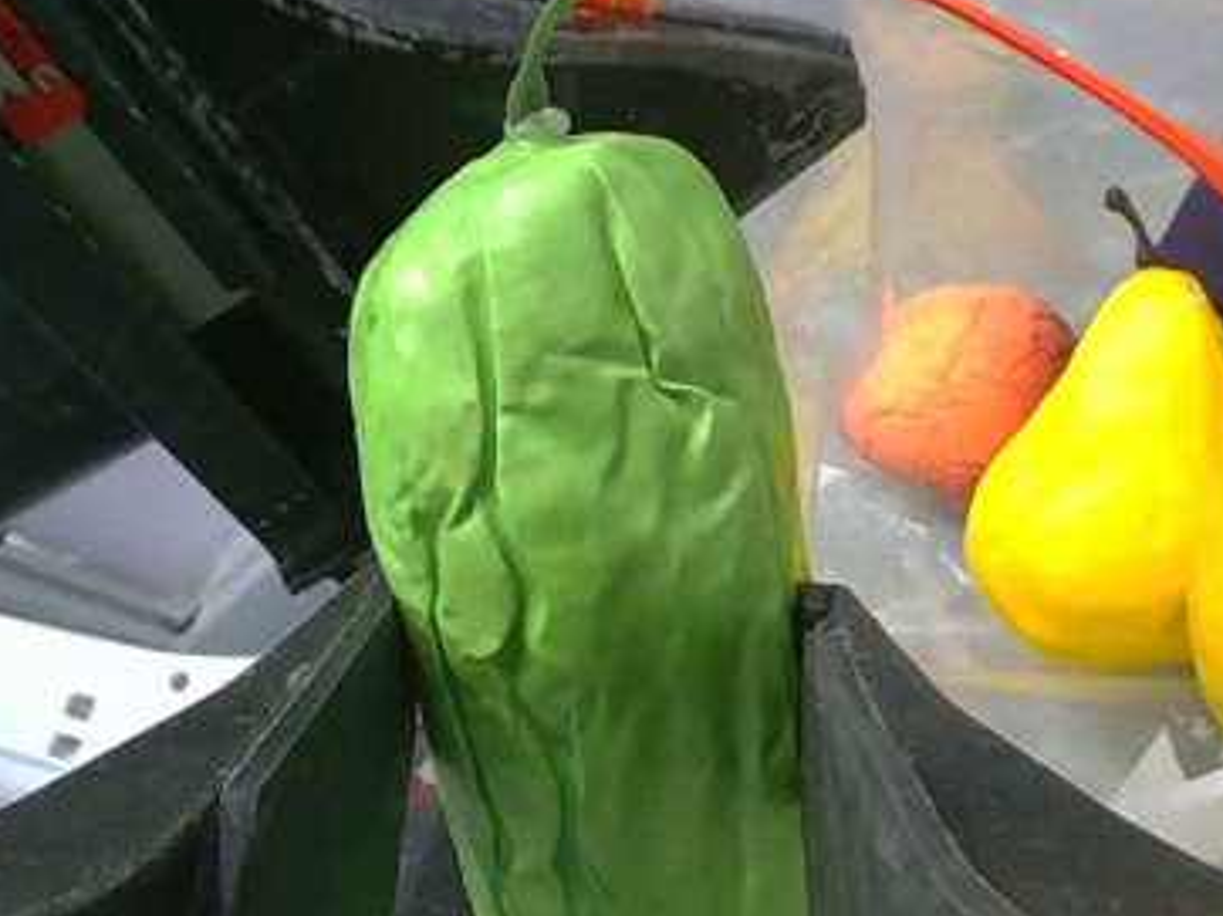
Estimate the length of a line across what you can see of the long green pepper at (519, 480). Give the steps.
True size ≈ 3.9 cm
Edge pixels: (361, 489), (796, 465)
Apparent size = √((796 − 361)² + (489 − 465)²) = 436 px
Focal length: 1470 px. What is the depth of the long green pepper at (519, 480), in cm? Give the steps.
Distance = focal length × true size ÷ apparent size = 1470 × 3.9 ÷ 436 = 13.1 cm
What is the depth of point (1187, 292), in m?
0.31
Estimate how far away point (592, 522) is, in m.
0.12
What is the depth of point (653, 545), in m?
0.13
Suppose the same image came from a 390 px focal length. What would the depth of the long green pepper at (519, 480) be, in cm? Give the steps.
Distance = focal length × true size ÷ apparent size = 390 × 3.9 ÷ 436 = 3.5 cm
